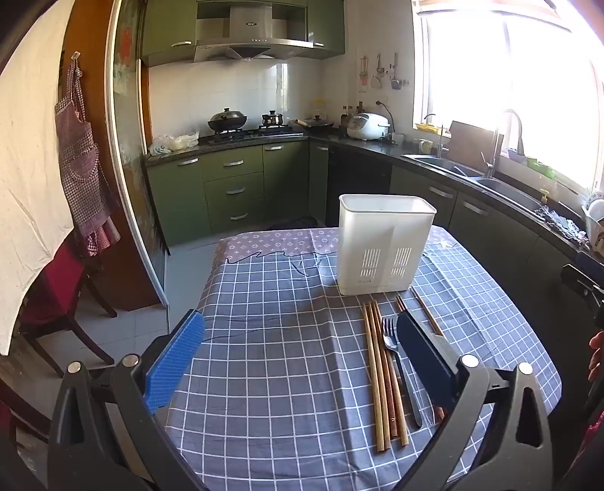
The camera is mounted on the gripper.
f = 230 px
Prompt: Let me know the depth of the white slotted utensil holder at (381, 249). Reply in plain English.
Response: The white slotted utensil holder at (381, 249) lies at roughly 33.0 cm from the camera.

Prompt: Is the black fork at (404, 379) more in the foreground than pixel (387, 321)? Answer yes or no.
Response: Yes.

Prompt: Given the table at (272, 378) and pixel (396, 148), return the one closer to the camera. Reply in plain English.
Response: For the table at (272, 378) versus pixel (396, 148), closer to the camera is the table at (272, 378).

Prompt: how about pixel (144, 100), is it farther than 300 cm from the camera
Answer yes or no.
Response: No.

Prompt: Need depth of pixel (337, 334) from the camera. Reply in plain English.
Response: From the viewpoint of this photo, pixel (337, 334) is 31.7 cm away.

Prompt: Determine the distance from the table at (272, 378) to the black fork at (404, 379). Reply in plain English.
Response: The distance from the table at (272, 378) to the black fork at (404, 379) is 17.1 cm.

